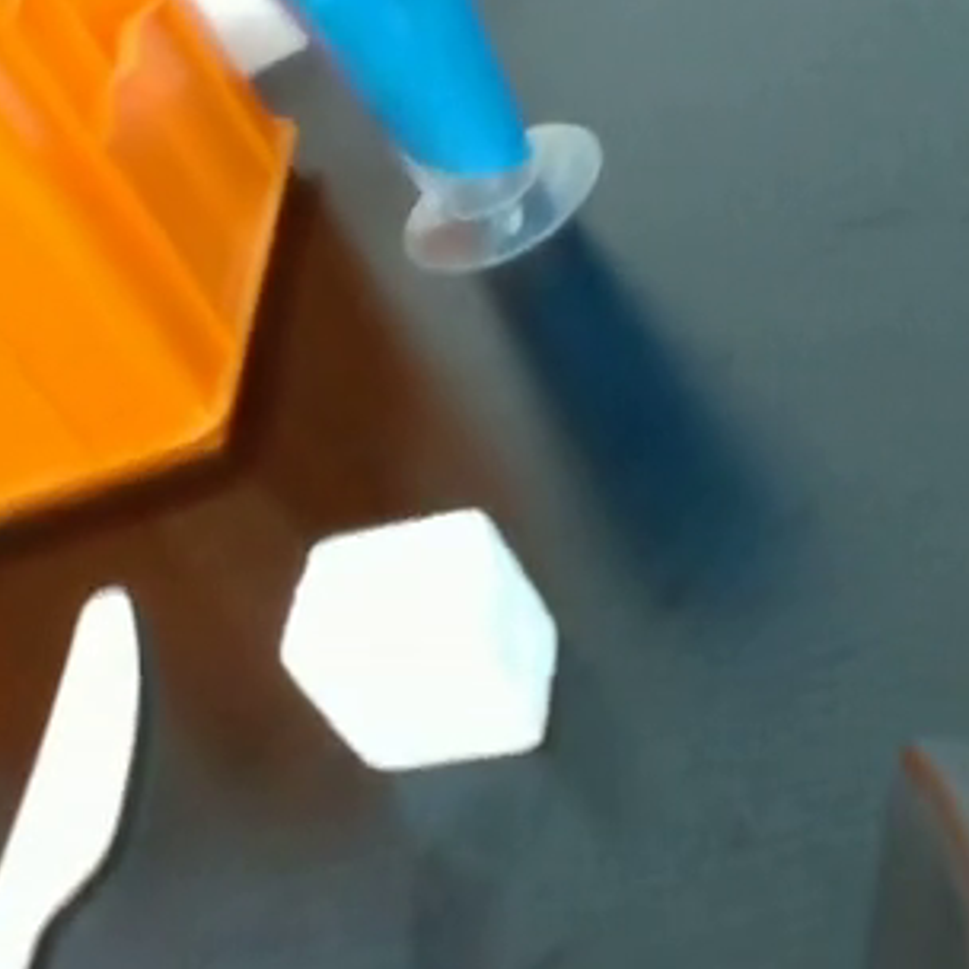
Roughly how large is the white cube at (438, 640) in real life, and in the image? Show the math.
Actual span ≈ 5.0 cm
Edges: (285, 666), (552, 622)
Span in pixels = √((552 - 285)² + (666 - 622)²) = 271 px
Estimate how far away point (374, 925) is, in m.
0.318
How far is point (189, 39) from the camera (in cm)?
50.4
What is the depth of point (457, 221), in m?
0.466
